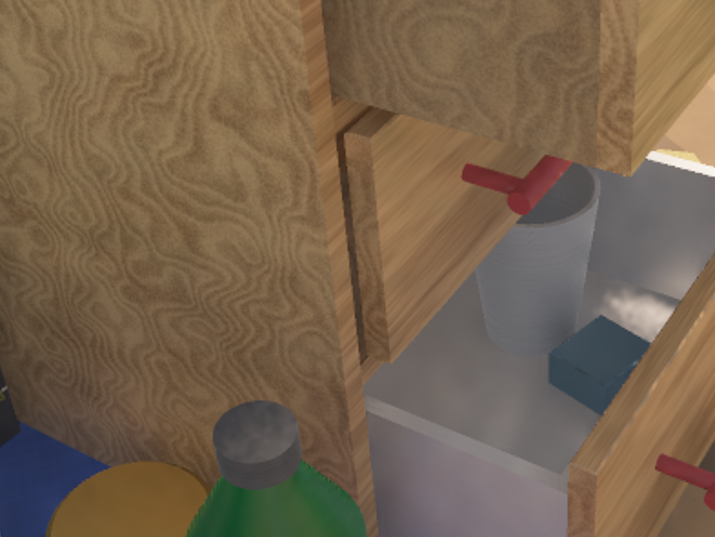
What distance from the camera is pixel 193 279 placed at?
0.568 m

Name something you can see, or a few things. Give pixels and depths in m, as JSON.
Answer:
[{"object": "block", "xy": [595, 363], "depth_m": 0.692}, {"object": "cup", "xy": [541, 268], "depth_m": 0.685}]

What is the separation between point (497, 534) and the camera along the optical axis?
1.912ft

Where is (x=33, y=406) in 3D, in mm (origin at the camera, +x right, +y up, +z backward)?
(-178, -76, -727)

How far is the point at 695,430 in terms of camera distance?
0.638m

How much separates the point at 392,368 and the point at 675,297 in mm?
169

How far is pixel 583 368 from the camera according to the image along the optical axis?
2.263ft

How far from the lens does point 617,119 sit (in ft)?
1.364

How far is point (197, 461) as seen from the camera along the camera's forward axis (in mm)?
657

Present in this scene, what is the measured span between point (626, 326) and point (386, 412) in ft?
0.707

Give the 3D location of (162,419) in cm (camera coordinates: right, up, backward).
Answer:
(-9.6, -7.4, -65.3)

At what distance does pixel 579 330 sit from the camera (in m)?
0.747

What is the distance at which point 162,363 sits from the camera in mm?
622
